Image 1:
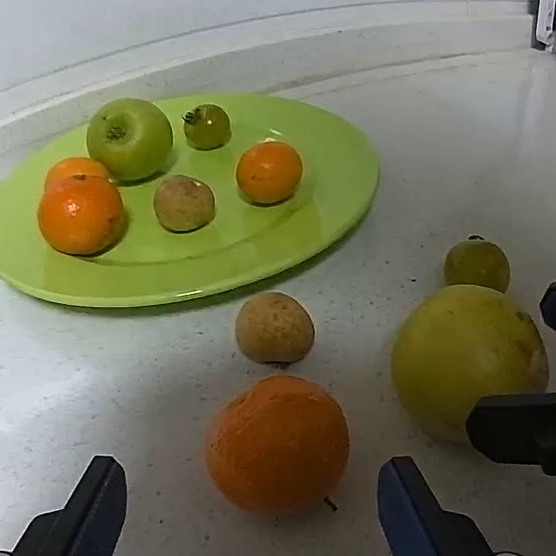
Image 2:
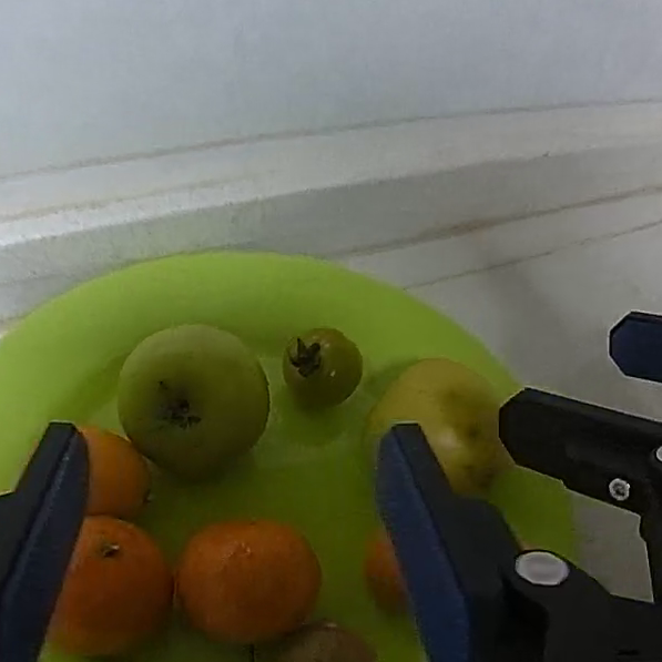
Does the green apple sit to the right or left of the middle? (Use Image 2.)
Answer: left
